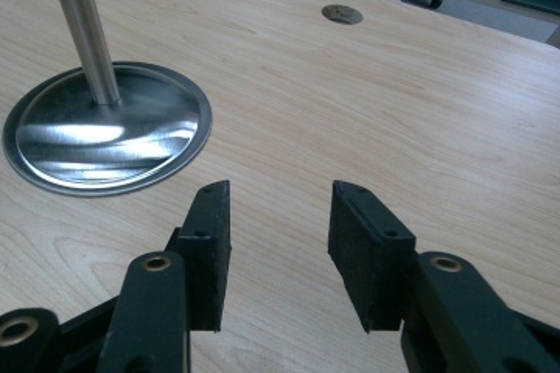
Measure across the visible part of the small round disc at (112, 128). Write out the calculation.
True span ≈ 14.4 cm
Edges: (3, 146), (210, 113)
Span in pixels = √((210 - 3)² + (146 - 113)²) = 210 px
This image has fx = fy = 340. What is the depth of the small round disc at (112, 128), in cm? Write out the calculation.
Depth = focal length × true span / span in pixels = 340 × 14.4 / 210 = 23.3 cm
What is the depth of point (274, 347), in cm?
16.5
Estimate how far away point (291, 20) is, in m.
0.37
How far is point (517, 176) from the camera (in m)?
0.25
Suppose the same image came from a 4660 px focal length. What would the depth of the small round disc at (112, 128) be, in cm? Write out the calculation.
Depth = focal length × true span / span in pixels = 4660 × 14.4 / 210 = 319.5 cm
